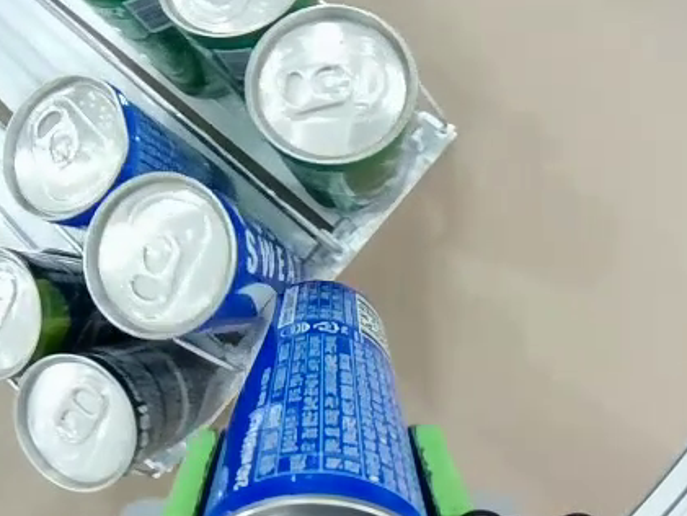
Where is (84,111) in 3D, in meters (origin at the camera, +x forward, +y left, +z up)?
(0.182, 0.088, 0.050)

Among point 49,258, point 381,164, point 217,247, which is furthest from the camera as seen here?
point 49,258

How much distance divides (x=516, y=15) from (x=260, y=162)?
173 millimetres

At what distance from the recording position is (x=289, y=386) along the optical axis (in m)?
0.142

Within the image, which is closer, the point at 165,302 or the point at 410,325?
the point at 165,302

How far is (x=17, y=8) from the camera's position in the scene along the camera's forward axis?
333 millimetres

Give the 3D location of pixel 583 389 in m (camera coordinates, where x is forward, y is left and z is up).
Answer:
(0.303, -0.134, -0.072)

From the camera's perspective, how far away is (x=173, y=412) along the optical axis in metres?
0.229

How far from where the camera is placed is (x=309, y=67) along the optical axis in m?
0.175

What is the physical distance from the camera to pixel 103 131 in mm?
180

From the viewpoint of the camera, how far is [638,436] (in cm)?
29.9

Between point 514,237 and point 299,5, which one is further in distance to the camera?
point 514,237

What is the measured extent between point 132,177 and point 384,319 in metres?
0.169

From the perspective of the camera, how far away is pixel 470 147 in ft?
1.029

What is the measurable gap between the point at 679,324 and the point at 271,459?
282 mm

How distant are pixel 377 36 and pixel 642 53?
0.732 feet

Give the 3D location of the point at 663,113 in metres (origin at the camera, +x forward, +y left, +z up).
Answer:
(0.307, -0.191, 0.086)

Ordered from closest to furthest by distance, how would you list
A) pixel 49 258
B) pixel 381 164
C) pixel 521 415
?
pixel 381 164
pixel 49 258
pixel 521 415

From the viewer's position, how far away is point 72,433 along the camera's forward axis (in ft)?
0.633

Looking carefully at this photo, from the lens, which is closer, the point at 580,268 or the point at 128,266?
the point at 128,266

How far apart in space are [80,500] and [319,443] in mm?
280

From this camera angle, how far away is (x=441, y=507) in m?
0.117

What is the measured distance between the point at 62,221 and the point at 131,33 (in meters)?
0.090
